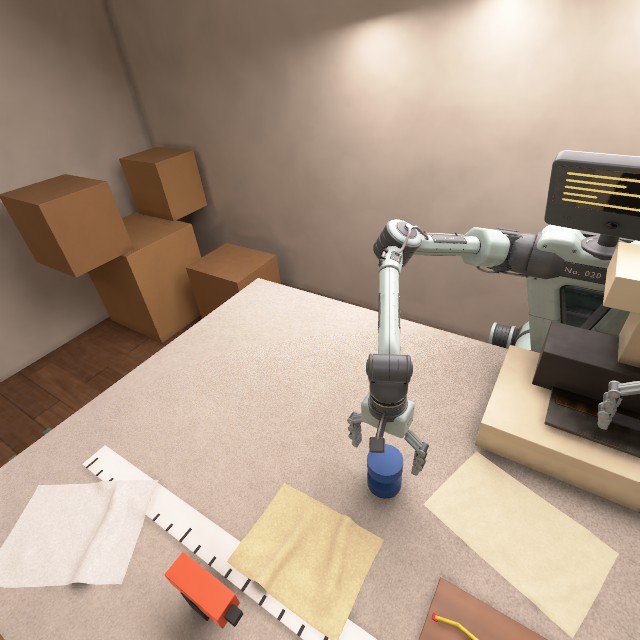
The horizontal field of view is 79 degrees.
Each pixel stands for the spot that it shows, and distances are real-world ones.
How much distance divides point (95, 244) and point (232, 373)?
4.614 feet

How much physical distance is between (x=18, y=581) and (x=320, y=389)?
0.700m

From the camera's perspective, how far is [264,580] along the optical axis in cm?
66.5

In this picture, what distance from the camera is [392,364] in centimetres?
61.5

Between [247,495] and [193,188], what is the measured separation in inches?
88.51

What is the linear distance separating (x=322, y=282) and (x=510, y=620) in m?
2.092

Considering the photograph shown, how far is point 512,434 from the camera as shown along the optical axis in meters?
0.785

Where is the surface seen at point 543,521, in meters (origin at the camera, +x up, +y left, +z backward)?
(-0.373, -0.414, -0.722)

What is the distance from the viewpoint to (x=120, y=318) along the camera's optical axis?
2659 millimetres

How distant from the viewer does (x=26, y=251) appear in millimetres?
2257

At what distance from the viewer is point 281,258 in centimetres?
263.6

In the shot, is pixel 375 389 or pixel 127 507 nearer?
pixel 375 389

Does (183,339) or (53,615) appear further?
(183,339)

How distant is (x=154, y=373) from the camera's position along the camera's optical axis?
1129mm

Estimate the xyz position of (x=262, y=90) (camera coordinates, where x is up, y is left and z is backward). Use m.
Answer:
(1.191, 0.298, -2.026)

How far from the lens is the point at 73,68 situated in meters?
2.210

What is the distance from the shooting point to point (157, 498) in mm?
814

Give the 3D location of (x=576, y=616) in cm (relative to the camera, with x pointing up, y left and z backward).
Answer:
(-46.1, -39.9, -60.7)

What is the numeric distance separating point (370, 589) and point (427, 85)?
1.744m

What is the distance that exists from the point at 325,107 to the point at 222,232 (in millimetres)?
1247

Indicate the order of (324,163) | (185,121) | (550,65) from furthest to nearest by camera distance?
(185,121) > (324,163) > (550,65)

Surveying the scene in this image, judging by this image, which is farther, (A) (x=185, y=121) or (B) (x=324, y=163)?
(A) (x=185, y=121)

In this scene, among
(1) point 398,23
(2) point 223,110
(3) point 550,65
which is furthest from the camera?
(2) point 223,110
